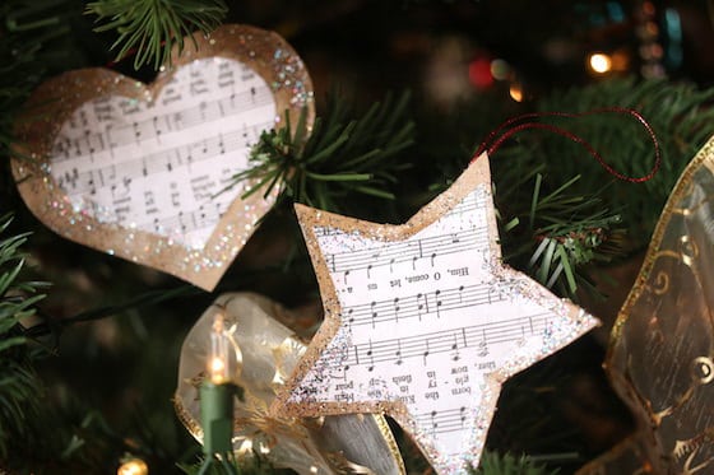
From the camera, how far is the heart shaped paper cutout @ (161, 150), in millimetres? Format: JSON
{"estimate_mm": 382}

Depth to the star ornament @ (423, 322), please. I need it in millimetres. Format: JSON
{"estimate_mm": 331}

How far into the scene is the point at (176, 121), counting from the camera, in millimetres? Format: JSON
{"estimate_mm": 382}

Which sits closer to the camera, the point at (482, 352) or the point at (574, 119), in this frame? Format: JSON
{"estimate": "point at (482, 352)"}

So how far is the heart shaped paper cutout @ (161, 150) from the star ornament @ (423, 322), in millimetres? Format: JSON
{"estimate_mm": 108}

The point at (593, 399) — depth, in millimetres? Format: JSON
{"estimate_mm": 415}

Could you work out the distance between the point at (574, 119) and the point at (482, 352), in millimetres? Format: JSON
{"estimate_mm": 120}

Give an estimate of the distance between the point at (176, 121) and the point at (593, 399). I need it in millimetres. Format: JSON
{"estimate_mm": 169}

